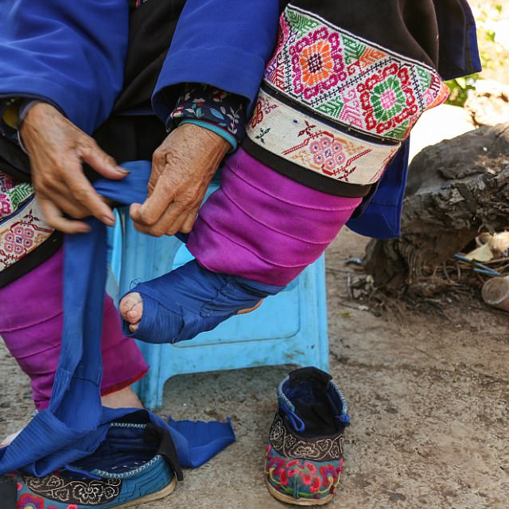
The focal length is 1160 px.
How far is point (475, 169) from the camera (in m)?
1.52
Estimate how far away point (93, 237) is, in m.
1.11
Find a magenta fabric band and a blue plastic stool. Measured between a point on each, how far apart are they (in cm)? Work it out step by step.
Magenta fabric band: pixel (265, 223), depth ≈ 102.3 cm
Blue plastic stool: pixel (233, 337), depth ≈ 140.1 cm
Difference across the image ≈ 12.8 cm
Depth difference = 140.1 - 102.3 = 37.8 cm
Straight-line distance = √(difference across the image² + depth difference²) = √(12.8² + 37.8²) = 39.9 cm
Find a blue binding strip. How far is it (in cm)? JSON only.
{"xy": [85, 367], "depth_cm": 112.5}
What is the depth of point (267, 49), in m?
1.02
